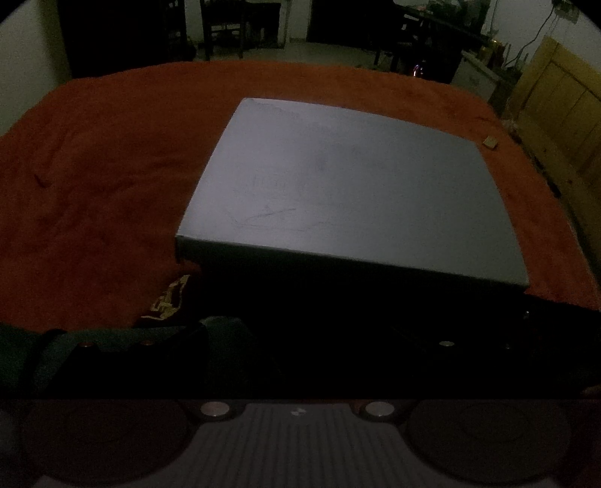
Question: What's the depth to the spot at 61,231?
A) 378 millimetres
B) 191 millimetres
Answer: A)

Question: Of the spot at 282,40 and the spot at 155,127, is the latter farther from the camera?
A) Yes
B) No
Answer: B)

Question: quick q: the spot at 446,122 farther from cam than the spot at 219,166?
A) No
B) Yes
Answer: B)

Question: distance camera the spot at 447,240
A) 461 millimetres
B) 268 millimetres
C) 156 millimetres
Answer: B)

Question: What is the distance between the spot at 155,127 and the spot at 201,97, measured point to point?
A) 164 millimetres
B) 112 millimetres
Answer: A)

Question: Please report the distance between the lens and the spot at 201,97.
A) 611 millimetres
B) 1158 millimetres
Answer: A)

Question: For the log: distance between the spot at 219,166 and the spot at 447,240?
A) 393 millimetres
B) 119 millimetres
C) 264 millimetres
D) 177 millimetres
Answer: C)

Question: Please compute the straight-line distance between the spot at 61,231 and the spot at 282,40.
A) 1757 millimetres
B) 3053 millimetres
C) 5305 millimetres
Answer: B)

